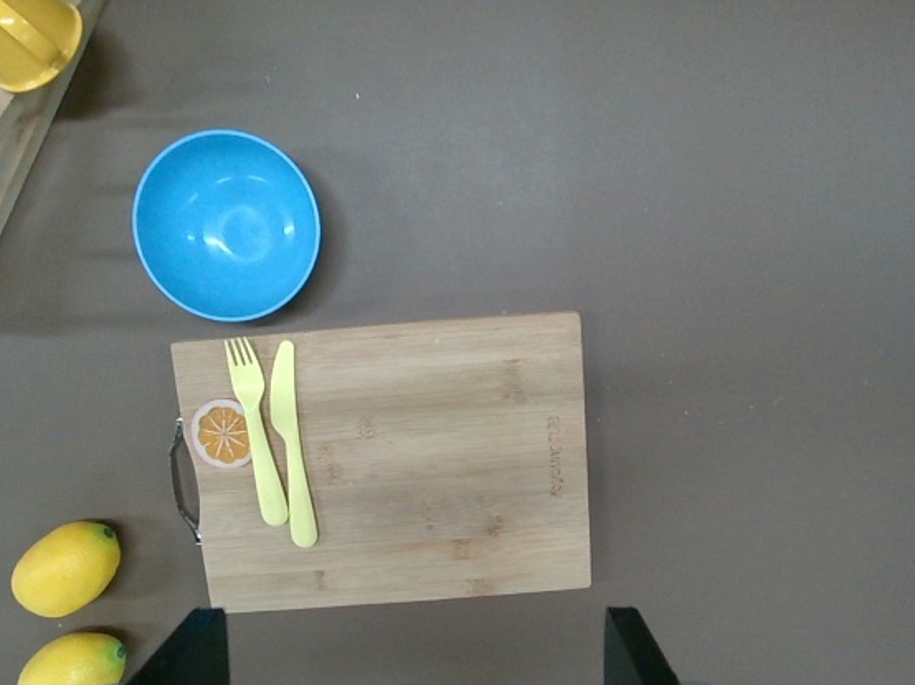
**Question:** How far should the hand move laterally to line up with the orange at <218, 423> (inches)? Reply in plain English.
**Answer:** About 7.3 inches to the left, I think.

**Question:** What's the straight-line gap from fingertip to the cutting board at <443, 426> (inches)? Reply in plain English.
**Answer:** The gap is 14.2 inches.

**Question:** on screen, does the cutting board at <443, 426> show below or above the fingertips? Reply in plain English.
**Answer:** The cutting board at <443, 426> appears above the fingertips in the photo.

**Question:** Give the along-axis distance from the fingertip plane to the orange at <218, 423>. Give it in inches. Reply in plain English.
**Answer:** Something like 14.0 inches.

